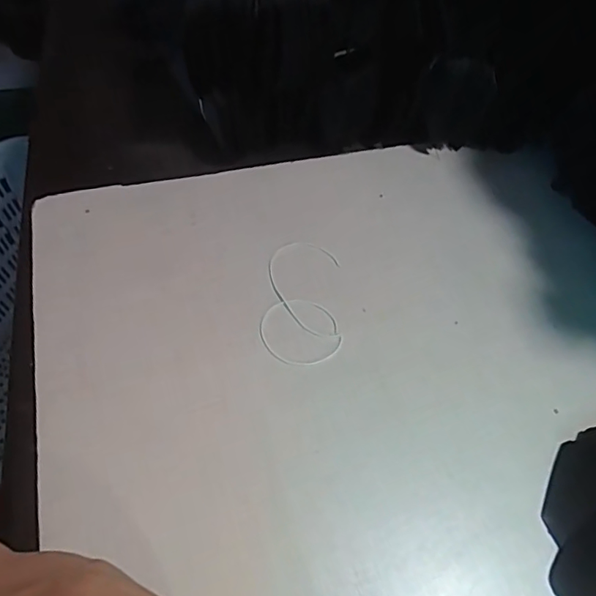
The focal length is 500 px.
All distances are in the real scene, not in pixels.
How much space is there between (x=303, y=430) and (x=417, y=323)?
0.12 metres

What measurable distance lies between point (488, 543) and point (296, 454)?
0.409ft

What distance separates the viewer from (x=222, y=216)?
0.42 metres

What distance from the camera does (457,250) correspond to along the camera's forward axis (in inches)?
16.52

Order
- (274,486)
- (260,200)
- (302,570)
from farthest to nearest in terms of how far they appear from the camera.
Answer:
(260,200), (274,486), (302,570)

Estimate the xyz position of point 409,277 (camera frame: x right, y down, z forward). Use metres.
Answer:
(0.090, -0.016, 0.401)

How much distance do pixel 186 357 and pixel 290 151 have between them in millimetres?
235

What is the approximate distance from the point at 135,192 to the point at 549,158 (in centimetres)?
38.0

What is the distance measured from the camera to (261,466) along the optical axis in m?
0.31

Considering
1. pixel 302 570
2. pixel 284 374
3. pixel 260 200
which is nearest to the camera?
pixel 302 570

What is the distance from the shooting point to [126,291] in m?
0.37

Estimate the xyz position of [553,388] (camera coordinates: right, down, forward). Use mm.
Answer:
(182, 65, 357)

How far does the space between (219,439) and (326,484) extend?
0.07m

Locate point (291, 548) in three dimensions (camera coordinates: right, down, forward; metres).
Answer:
(-0.004, 0.144, 0.286)

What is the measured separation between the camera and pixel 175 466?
311 millimetres

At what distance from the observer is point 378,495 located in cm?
30.4

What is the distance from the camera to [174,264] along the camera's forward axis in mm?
393

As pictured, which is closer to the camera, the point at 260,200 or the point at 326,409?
the point at 326,409

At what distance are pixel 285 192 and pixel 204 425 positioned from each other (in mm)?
219

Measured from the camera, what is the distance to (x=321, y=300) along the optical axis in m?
0.38

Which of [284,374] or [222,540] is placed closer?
[222,540]

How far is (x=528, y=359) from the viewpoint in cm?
37.0
